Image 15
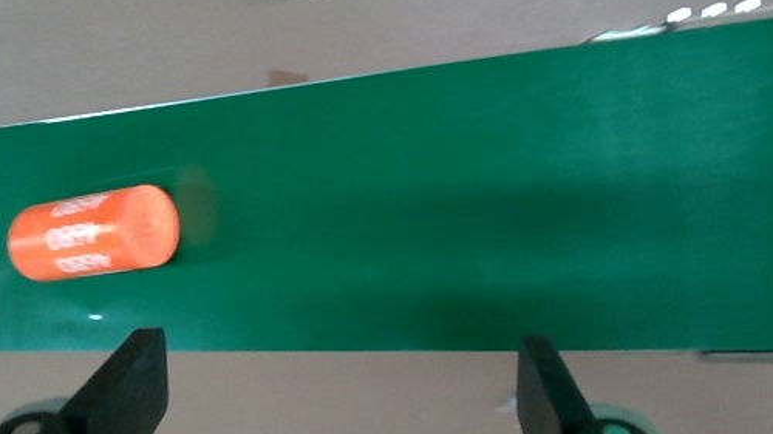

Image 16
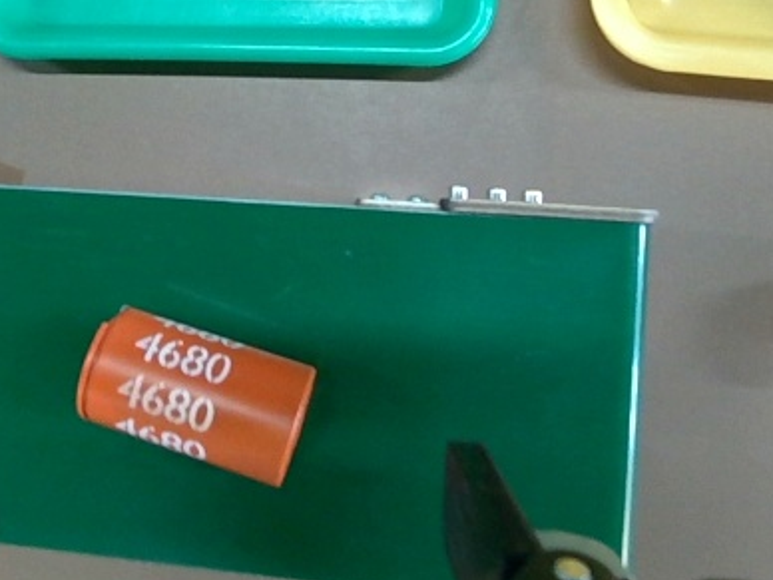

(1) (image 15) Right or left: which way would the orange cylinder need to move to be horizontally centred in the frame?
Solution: Right.
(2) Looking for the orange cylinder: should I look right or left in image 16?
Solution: Left.
